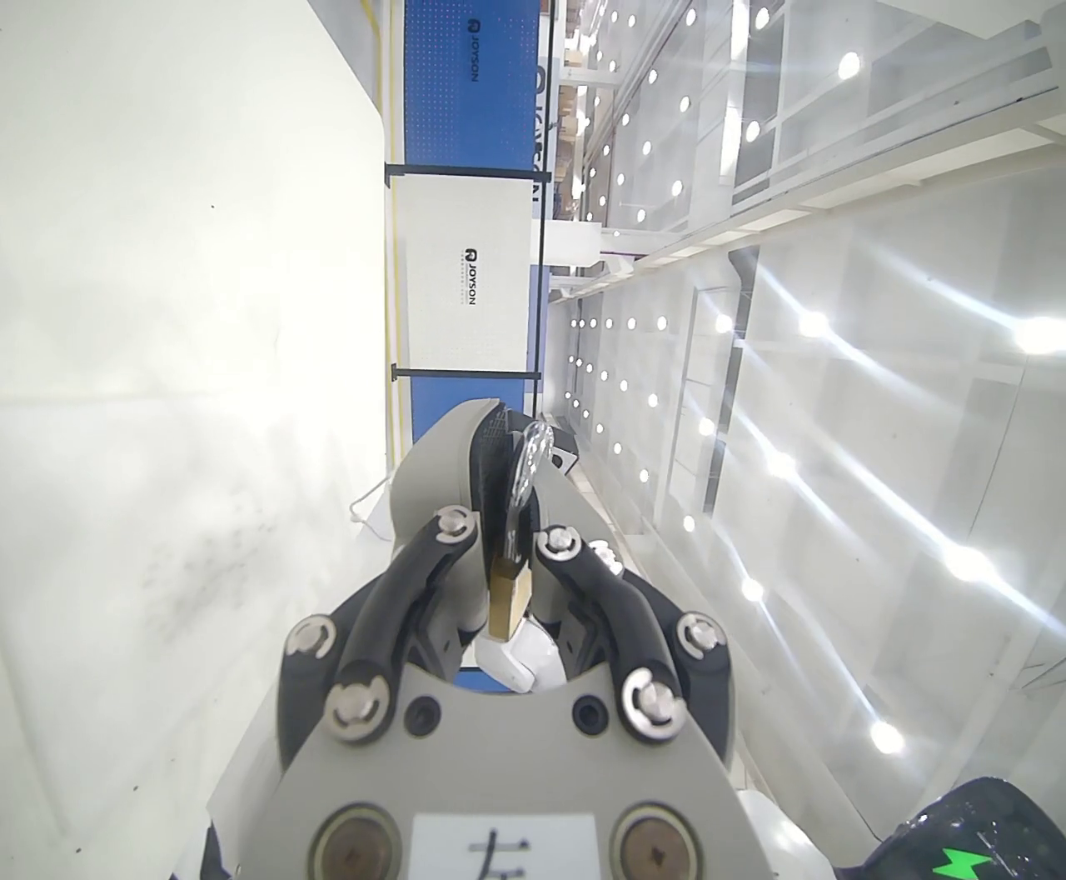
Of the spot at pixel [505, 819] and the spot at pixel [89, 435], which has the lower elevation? The spot at pixel [89, 435] is lower.
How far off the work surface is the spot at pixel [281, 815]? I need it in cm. Its height is 16.0 cm.
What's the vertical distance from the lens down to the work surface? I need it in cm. The camera is at 18.5 cm.
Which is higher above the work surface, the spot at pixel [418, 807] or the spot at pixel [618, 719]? It's the spot at pixel [618, 719].
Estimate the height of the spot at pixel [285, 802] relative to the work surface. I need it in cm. It's 16.0 cm up.
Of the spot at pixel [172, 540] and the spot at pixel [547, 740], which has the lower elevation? It's the spot at pixel [172, 540].
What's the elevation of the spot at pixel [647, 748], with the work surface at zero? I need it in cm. Its height is 21.0 cm.
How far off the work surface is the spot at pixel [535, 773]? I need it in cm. It's 19.4 cm up.
